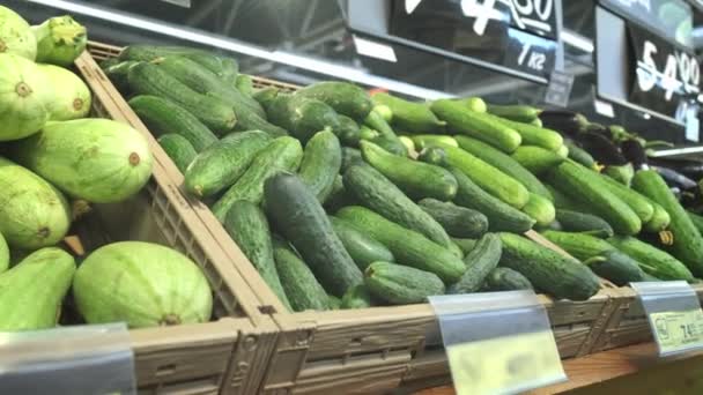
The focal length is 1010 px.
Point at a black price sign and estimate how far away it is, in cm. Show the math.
Position in the image: (661, 73)
Edges: (634, 25), (678, 105)
Size in the image = √((678 - 634)² + (105 - 25)²) = 91 px
Actual size ≈ 17.2 cm
Distance from the camera = focal length · actual size / size in the image = 1010 · 17.2 / 91 = 190.9 cm
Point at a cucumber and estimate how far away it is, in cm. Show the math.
Position in the image: (406, 244)
Edges: (342, 208), (461, 274)
Size in the image = √((461 - 342)² + (274 - 208)²) = 136 px
Actual size ≈ 12.4 cm
Distance from the camera = focal length · actual size / size in the image = 1010 · 12.4 / 136 = 92.1 cm
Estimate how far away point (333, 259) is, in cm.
86.3
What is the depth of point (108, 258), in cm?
74.6
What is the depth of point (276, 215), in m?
0.87
